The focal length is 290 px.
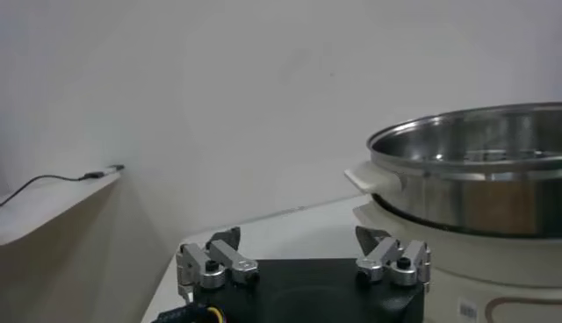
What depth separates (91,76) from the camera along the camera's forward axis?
0.639 meters

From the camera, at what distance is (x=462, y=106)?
0.761 metres

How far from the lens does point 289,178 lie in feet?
2.475

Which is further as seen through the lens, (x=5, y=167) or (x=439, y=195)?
(x=5, y=167)

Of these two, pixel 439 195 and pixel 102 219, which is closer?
pixel 439 195

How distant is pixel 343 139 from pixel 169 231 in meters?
0.513

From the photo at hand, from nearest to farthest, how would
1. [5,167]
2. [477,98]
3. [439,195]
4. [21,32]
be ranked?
[439,195]
[21,32]
[5,167]
[477,98]

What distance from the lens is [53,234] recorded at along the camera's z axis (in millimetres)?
712

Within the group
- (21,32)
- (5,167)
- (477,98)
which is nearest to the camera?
(21,32)

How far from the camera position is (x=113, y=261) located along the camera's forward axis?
0.749 meters

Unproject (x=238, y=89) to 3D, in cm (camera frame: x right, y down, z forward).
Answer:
(-10.8, -17.6, 68.5)

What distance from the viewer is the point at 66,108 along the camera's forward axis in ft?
2.132

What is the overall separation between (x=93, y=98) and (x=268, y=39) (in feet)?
1.384

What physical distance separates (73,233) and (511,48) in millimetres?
1211

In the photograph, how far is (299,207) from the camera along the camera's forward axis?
777 millimetres

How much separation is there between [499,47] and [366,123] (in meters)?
0.390

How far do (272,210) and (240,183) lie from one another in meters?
0.113

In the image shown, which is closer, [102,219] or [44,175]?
[44,175]

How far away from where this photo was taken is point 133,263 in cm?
75.8

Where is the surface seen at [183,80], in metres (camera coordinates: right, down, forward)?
(-0.233, -0.194, 0.664)

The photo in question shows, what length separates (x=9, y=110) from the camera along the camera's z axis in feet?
2.091

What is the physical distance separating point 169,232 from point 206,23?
1.703 ft

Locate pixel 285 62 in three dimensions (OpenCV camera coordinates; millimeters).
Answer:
(5, -240, 682)
